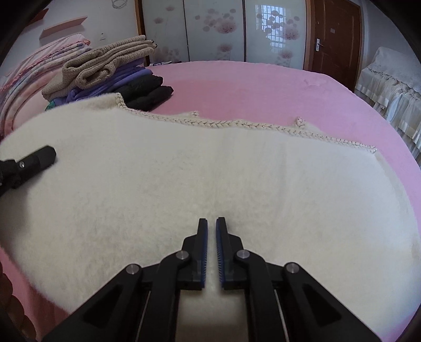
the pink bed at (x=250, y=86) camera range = 17.2 in
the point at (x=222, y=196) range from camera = 5.4 in
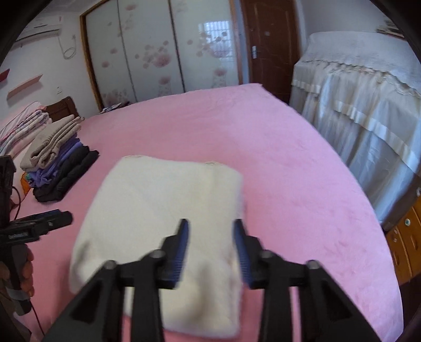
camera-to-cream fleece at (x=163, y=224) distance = 8.5 in
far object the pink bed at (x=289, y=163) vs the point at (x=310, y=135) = the point at (x=310, y=135)
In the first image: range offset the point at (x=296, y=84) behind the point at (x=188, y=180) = 14.2 in
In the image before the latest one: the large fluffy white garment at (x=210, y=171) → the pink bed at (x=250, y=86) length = 16.6 in
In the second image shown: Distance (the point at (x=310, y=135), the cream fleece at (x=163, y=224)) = 18.6 in
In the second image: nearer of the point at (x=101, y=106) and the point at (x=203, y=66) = the point at (x=203, y=66)
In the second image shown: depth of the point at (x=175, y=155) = 17.3 in
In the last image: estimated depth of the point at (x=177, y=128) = 23.4 in
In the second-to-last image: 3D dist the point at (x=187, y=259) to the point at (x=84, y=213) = 4.5 in
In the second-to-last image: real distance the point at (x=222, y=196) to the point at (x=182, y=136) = 4.2 in
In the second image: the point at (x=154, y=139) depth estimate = 22.0 in
